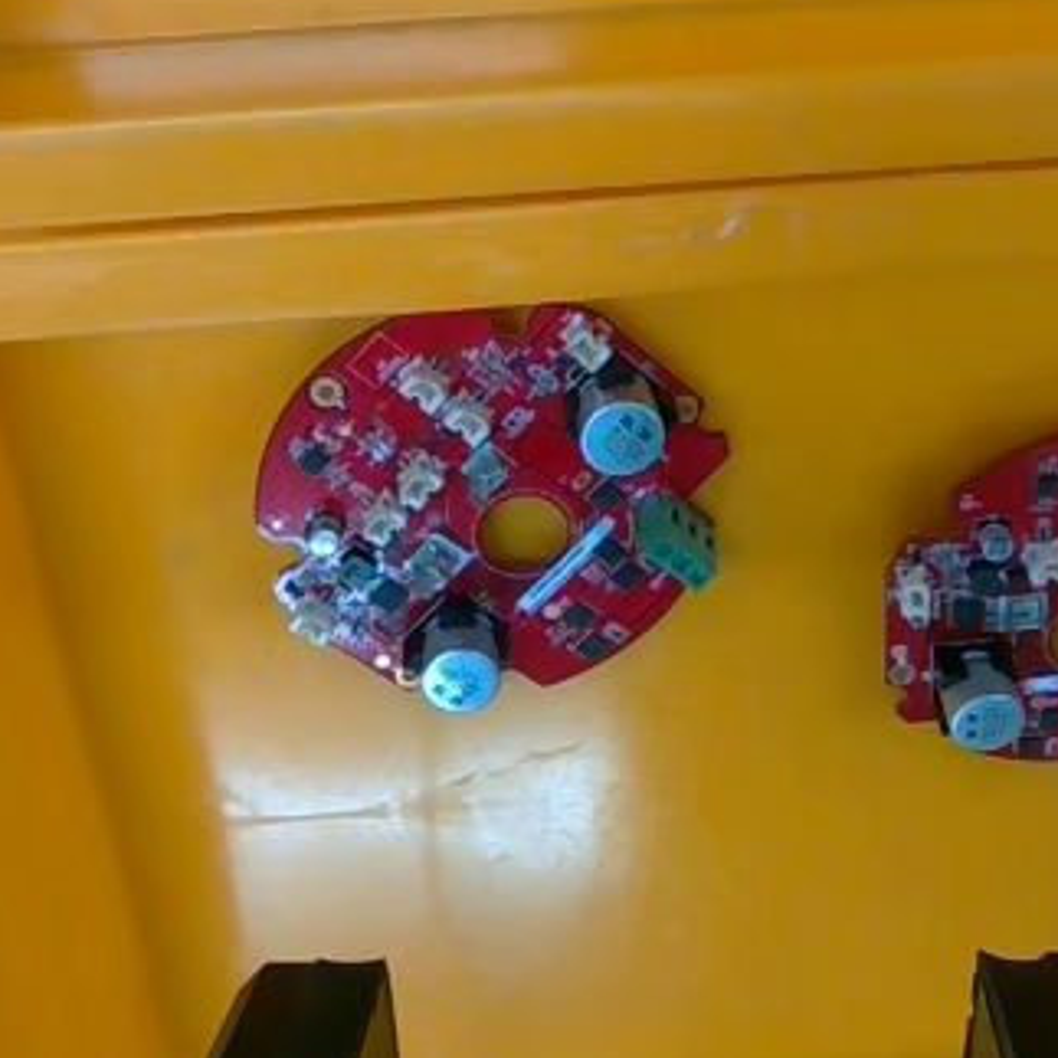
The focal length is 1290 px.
To grasp the green connector at <682, 542>, the gripper must open about 1.9 centimeters.
The z-distance from the camera to the green connector at <682, 542> is 26.2 centimeters.
The circuit board at <381, 483> lies at roughly 25.7 centimeters from the camera.
